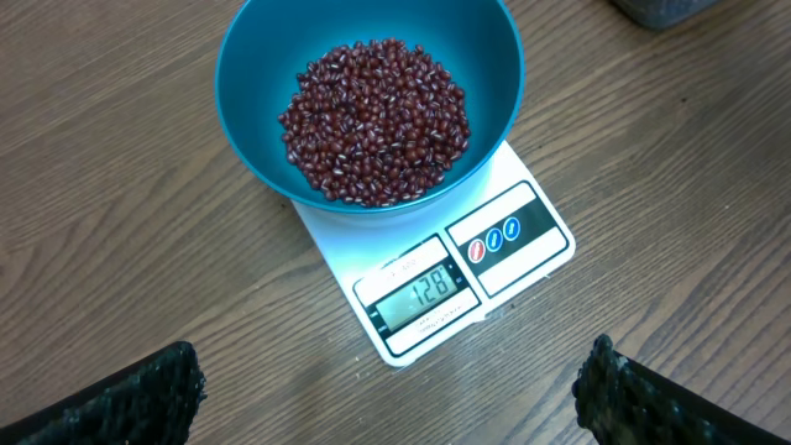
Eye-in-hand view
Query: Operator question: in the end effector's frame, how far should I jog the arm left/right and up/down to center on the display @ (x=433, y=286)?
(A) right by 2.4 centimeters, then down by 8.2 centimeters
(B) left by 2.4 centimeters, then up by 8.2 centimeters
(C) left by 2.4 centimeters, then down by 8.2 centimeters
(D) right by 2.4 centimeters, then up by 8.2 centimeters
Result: (A)
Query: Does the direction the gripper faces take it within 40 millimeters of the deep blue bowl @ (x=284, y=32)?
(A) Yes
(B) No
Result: (B)
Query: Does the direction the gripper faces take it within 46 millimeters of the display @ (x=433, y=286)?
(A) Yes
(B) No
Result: (B)
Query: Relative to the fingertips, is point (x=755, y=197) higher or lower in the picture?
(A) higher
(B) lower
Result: (A)
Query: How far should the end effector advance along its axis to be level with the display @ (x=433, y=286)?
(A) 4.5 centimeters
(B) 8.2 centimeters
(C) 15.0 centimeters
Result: (C)
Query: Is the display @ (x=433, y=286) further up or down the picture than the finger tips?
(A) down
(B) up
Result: (B)
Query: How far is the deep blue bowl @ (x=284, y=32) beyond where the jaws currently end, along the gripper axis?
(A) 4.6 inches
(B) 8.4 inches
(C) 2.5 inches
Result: (B)
